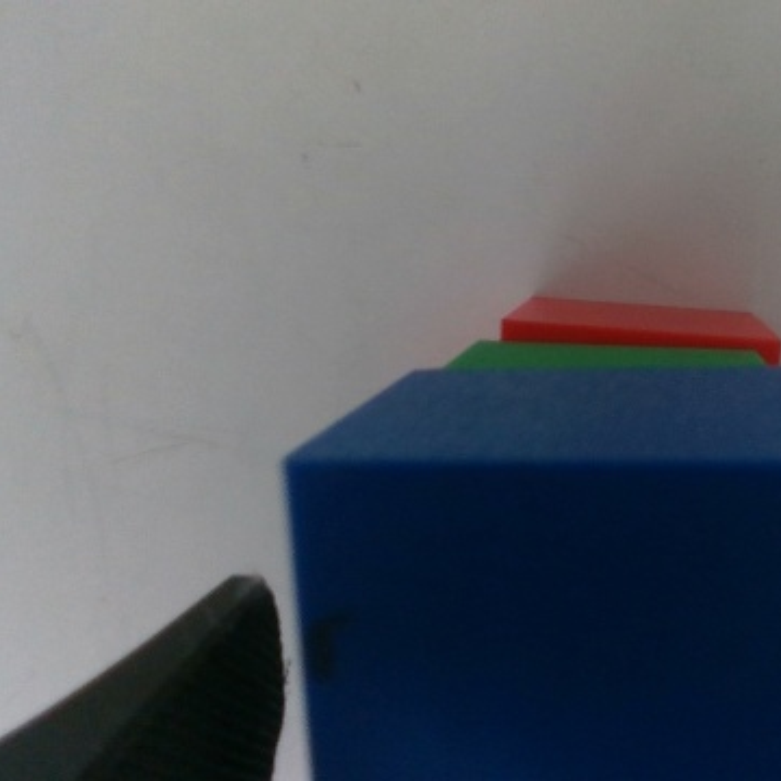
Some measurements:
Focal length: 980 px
* **gripper-frame in-plane TCP move to the blue cube (cm; count right and down as positive):** (+0, -2)
